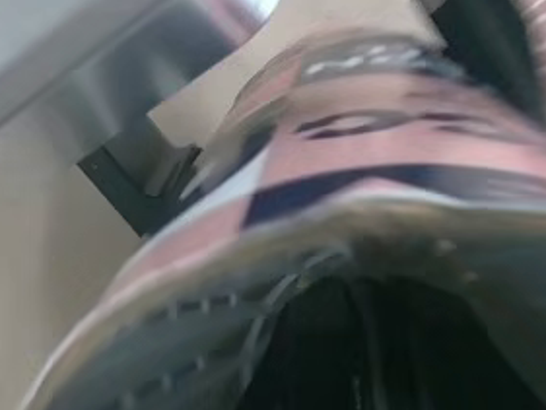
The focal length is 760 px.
[request] How far into the scene is pixel (0, 109), counting from the camera in centimeters? Roughly is fine.
[reply] 8
[request] How far into the scene is pixel (37, 238), counting from the camera in centimeters? Roughly is fine.
[reply] 17
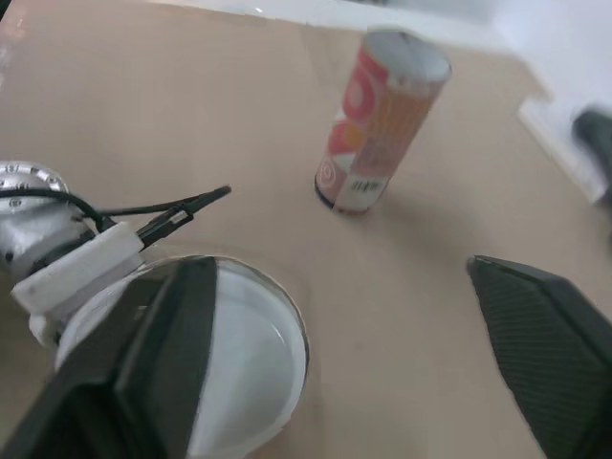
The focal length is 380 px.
[request] How far into the scene is pixel (289, 35), counting from the camera in centimeters? Roughly is fine.
[reply] 55
[request] How far into the scene is pixel (553, 333), counting from the camera in centimeters? Roughly is fine.
[reply] 7
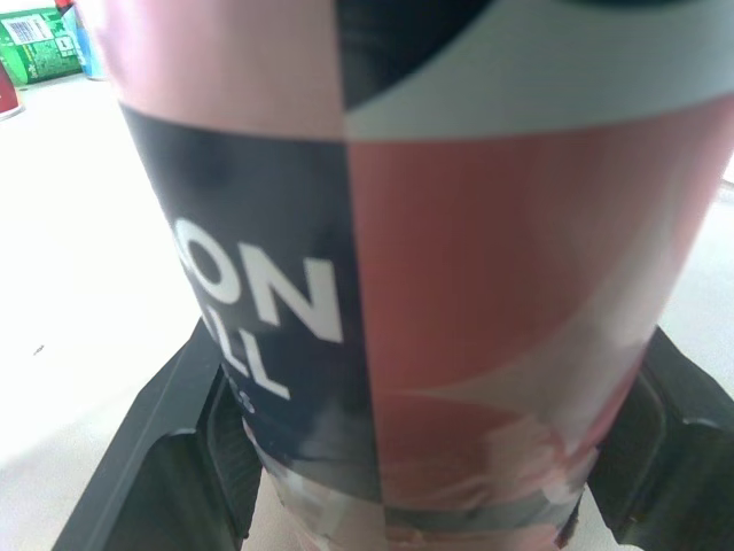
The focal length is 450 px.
[request] How far into the scene is pixel (617, 493), counting from the camera in centimeters? Roughly is fine.
[reply] 7
[request] How far into the scene is pixel (234, 441), counting from the camera in centimeters? Roughly is fine.
[reply] 6
